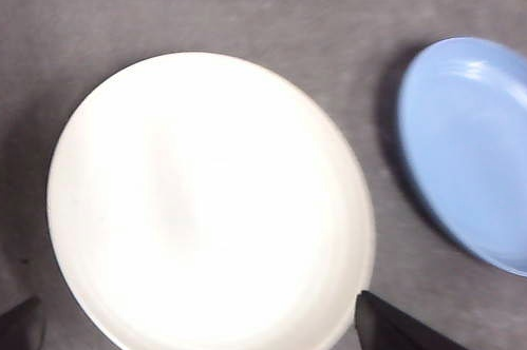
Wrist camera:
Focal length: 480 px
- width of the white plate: 20.2 centimeters.
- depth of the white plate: 30.7 centimeters.
